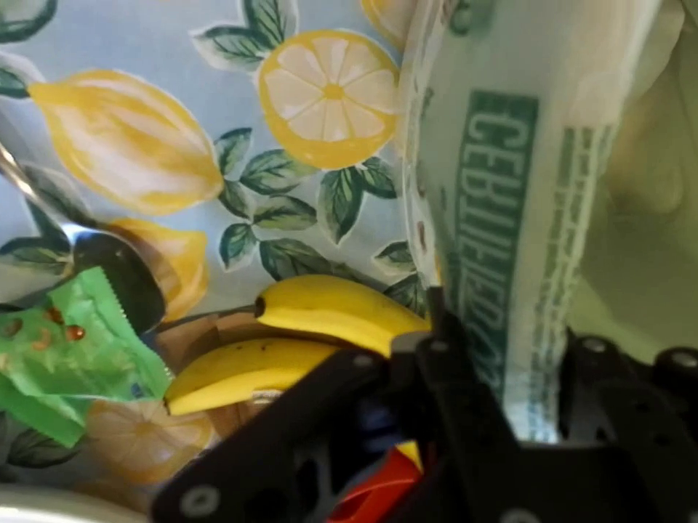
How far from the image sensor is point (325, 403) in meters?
0.106

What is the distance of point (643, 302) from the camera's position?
25.2 centimetres

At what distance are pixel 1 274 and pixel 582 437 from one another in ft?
1.004

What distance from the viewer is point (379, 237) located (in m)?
0.330

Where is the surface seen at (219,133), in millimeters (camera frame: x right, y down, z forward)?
(-69, -69, 293)

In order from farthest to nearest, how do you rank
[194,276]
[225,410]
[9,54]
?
[225,410] → [194,276] → [9,54]

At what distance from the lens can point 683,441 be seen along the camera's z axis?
0.084m

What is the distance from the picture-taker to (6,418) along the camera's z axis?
34.0 cm

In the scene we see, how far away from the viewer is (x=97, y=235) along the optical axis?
29.8cm

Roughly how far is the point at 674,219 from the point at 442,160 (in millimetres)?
203

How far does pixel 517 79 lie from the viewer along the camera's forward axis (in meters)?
0.101

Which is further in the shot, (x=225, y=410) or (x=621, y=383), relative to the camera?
(x=225, y=410)

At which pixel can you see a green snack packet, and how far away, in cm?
(57,349), 29.6 cm

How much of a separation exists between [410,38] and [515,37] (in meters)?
0.202

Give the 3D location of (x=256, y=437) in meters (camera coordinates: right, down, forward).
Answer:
(-0.016, 0.031, 0.097)

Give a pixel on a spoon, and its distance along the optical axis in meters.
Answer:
(57, 211), 0.295 meters

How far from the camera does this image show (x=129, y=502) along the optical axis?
0.366 meters

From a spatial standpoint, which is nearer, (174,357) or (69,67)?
(69,67)

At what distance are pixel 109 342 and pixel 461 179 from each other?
25.2 cm
